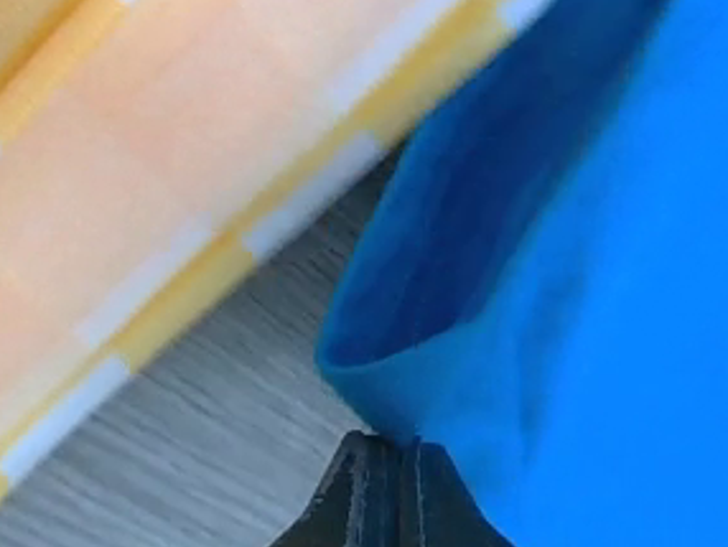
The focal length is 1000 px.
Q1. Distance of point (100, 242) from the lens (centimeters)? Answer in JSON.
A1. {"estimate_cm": 15.2}

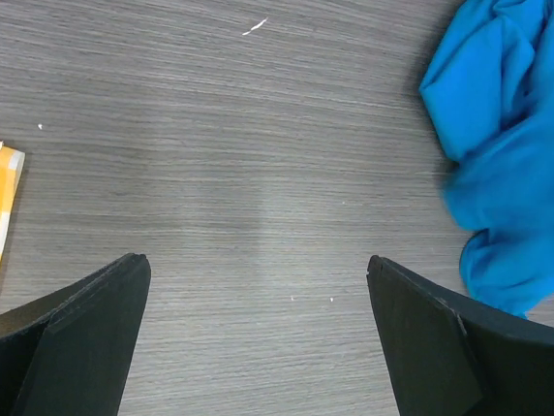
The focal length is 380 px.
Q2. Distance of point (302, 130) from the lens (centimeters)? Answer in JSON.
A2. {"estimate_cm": 29.1}

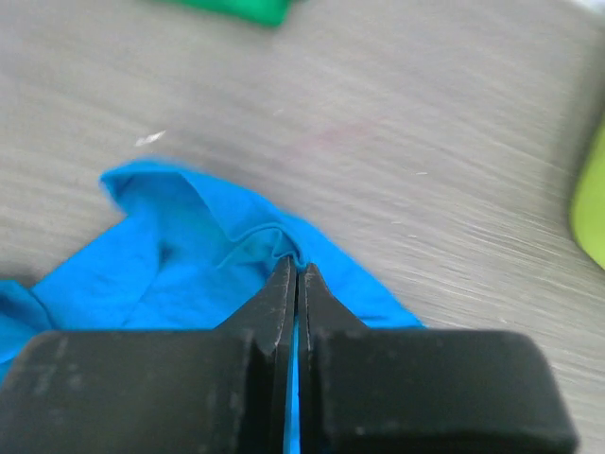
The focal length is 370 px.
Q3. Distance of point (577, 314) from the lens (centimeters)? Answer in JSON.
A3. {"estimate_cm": 42.5}

